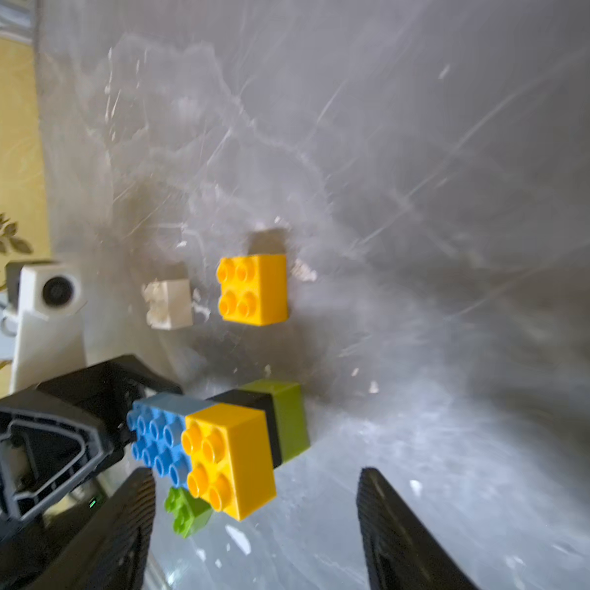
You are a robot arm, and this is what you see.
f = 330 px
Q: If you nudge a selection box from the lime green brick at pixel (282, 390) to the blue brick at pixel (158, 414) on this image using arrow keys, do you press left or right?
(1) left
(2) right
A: (1)
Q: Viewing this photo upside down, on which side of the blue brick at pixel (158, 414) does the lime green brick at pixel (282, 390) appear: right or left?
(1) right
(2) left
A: (2)
